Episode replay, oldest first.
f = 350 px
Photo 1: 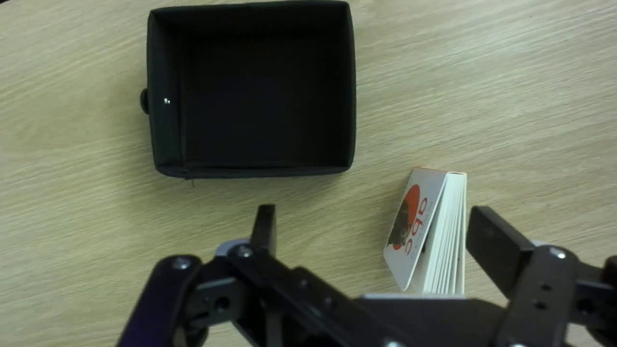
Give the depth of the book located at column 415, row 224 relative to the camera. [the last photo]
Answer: Approximately 27.1 cm.
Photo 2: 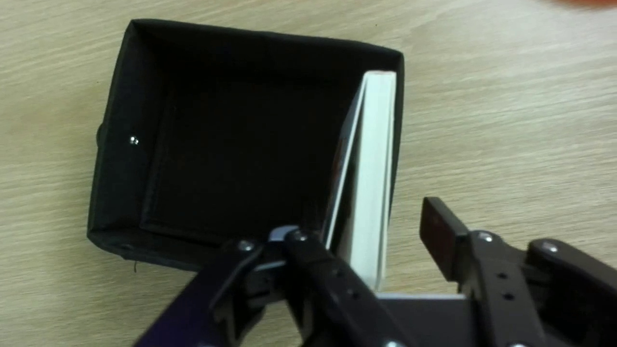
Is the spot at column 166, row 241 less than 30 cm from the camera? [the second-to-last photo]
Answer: No.
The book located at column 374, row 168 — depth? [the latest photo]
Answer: Approximately 14.0 cm.
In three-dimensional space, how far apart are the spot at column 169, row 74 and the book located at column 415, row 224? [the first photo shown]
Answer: Approximately 25.2 cm.
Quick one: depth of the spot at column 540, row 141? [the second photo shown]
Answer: Approximately 24.4 cm.
